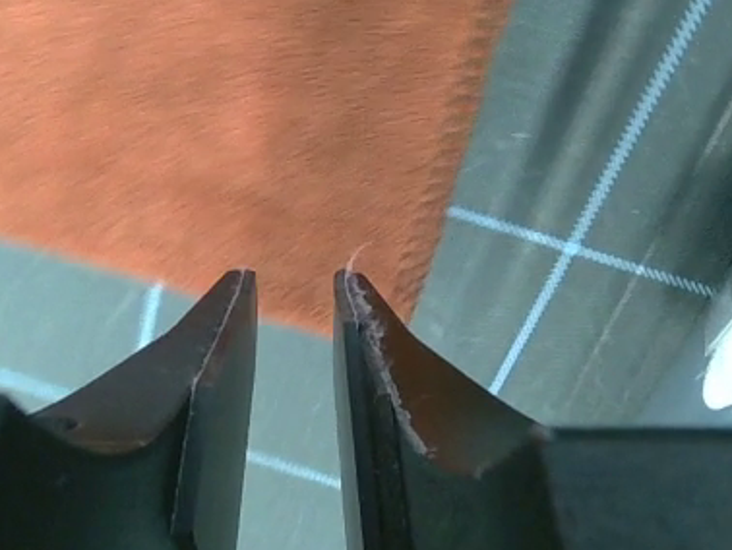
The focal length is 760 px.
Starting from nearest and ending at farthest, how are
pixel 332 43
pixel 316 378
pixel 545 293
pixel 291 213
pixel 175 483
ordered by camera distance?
1. pixel 175 483
2. pixel 332 43
3. pixel 291 213
4. pixel 545 293
5. pixel 316 378

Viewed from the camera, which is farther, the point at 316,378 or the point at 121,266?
the point at 316,378

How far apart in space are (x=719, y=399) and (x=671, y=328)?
30 mm

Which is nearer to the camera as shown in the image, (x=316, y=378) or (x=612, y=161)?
(x=612, y=161)

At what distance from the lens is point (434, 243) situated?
0.646 feet

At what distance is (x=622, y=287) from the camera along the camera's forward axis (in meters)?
0.21

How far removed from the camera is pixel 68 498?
46mm

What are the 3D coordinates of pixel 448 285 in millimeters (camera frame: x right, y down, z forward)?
(22, 3, 213)

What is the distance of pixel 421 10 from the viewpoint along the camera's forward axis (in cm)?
16.2

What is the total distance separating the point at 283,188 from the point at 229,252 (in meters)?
0.02

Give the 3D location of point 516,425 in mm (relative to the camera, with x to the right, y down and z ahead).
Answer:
(15, 15, 80)

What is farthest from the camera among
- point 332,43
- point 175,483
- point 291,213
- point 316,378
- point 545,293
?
point 316,378

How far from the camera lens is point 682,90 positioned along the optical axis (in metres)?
0.18

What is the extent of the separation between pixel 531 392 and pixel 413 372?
143 mm

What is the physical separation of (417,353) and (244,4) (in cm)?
9.7

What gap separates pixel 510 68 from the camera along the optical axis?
17.9 cm

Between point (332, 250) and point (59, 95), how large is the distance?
7.7 centimetres

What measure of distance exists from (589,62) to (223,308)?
0.11 m

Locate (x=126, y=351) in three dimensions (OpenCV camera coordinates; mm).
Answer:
(-75, 24, 237)

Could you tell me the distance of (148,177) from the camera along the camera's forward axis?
0.603 feet

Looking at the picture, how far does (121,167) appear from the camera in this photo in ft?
0.60

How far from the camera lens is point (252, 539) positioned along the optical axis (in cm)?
28.0

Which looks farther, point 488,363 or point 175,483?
point 488,363
